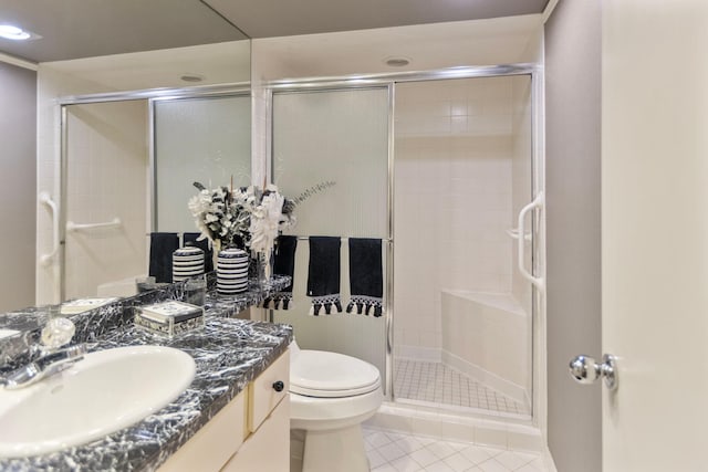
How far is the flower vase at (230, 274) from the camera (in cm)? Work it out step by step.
Edges: (232, 248), (232, 294)
Actual size: about 21.8 cm
Apparent size = 294 - 248 = 46 px
Focal length: about 390 px
Depth = focal length * actual size / apparent size = 390 * 21.8 / 46 = 184.8 cm
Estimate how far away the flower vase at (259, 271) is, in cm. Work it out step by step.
Edges: (261, 252), (260, 287)
Actual size: about 20.1 cm
Apparent size = sqrt((261 - 260)^2 + (287 - 252)^2) = 35 px
Depth = focal length * actual size / apparent size = 390 * 20.1 / 35 = 224.0 cm
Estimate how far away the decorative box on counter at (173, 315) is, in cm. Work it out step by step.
Edges: (133, 318), (204, 318)
Actual size: about 23.9 cm
Apparent size = 204 - 133 = 71 px
Depth = focal length * actual size / apparent size = 390 * 23.9 / 71 = 131.3 cm
